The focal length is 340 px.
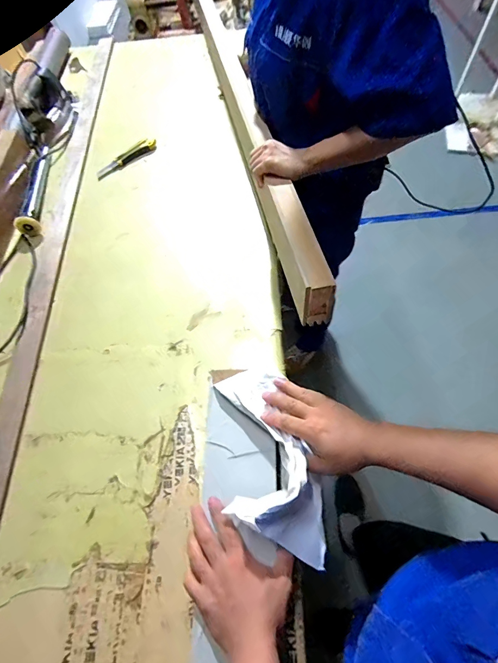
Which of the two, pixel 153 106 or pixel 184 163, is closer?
pixel 184 163

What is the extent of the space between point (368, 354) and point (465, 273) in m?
0.655

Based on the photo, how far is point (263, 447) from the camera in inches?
21.08

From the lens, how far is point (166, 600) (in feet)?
1.665

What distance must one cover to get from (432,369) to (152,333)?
67.33 inches

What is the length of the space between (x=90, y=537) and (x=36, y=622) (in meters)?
0.120

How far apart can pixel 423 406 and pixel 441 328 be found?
456 millimetres

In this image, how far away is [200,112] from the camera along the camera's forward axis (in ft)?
3.491

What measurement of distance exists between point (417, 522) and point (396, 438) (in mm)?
937

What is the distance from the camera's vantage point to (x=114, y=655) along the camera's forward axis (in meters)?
0.480

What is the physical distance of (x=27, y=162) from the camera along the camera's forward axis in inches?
39.66

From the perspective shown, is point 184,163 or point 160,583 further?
point 184,163

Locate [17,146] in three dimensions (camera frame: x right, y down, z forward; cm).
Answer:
(-67.3, -53.7, 99.1)

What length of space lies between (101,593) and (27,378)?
406mm

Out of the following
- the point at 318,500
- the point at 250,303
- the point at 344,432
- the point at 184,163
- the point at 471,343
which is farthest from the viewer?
the point at 471,343

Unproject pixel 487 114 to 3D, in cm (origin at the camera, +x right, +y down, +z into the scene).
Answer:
(152.8, -139.2, 216.5)

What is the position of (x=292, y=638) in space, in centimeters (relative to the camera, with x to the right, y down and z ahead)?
(6.0, 42.0, 47.4)

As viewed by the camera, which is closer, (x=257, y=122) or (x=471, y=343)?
(x=257, y=122)

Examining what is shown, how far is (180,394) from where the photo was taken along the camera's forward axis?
2.128 feet

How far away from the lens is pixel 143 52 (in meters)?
1.239

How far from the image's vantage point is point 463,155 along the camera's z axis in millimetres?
2119

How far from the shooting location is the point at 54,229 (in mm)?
885

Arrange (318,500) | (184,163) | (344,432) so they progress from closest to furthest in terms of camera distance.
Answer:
(344,432) < (318,500) < (184,163)
